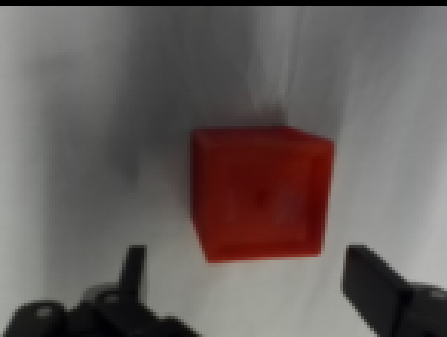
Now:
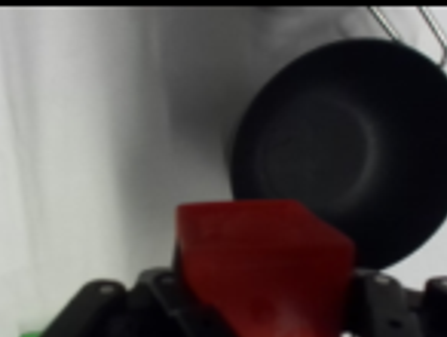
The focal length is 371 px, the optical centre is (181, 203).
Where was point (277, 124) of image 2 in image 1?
out of view
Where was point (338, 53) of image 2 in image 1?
out of view
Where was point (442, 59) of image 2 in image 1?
out of view
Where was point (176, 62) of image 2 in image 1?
out of view
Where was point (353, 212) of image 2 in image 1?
out of view
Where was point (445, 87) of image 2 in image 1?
out of view
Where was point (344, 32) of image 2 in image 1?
out of view
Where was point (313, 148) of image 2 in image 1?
out of view
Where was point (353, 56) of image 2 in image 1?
out of view
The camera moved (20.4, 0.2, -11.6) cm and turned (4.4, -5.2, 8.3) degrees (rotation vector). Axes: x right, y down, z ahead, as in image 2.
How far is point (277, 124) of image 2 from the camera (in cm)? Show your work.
In image 1: out of view, so can't triangulate
Depth by eye ~ 31.2 cm
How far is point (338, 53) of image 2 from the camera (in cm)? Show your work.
In image 1: out of view, so can't triangulate
Depth by eye ~ 25.9 cm
